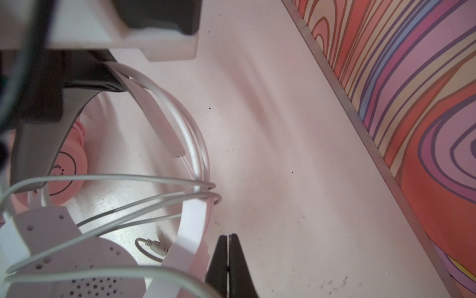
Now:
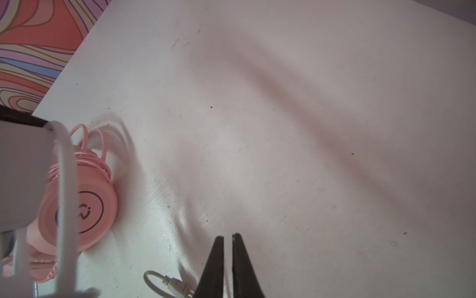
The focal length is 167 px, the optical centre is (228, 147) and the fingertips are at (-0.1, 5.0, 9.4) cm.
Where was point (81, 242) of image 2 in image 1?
[53, 204]
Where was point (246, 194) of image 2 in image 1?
[226, 183]
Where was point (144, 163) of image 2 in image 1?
[127, 135]
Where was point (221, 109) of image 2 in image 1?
[218, 113]
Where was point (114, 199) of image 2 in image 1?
[86, 164]
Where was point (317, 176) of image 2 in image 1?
[273, 181]
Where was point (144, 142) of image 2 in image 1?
[129, 114]
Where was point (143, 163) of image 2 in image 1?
[126, 134]
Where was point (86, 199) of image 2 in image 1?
[61, 160]
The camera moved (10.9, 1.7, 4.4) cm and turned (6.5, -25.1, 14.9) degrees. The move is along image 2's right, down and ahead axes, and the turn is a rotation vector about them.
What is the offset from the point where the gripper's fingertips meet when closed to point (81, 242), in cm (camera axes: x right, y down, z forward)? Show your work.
Match in image 1: (53, 204)
Lens distortion: small
Without the rotation = (53, 204) rotated by (-6.5, 25.1, -14.9) degrees = (175, 235)
Shift in x = 175 - 81 = 94 px
Pixels from centre = 175 - 228 = -53 px
Depth = (focal length * move right - pixels from centre * move ahead) / shift = (167 * 10.9 - (-53) * 4.4) / 94 = (1820.3 - (-233.2)) / 94 = 2053.5 / 94 = 21.8 cm
Right of the camera ~ -19.3 cm
Down from the camera ~ 11.6 cm
From the fingertips = (right, down, depth) - fingertips = (-19.3, 11.6, 21.8) - (-0.1, 5.0, 9.4) = (-19.2, 6.6, 12.4) cm
Would closing now pinch that exact spot? no
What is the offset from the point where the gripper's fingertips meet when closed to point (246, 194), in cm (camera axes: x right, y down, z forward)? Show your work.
Match in image 1: (226, 183)
Lens distortion: small
Without the rotation = (226, 183) rotated by (-6.5, 25.1, -14.9) degrees = (318, 198)
Shift in x = 318 - 246 = 72 px
Pixels from centre = 318 - 228 = 90 px
Depth = (focal length * move right - pixels from centre * move ahead) / shift = (167 * 10.9 - 90 * 4.4) / 72 = (1820.3 - 396) / 72 = 1424.3 / 72 = 19.8 cm
Right of the camera ~ 2.1 cm
Down from the camera ~ 5.1 cm
From the fingertips = (right, down, depth) - fingertips = (2.1, 5.1, 19.8) - (-0.1, 5.0, 9.4) = (2.2, 0.1, 10.4) cm
Would closing now pinch that exact spot? no
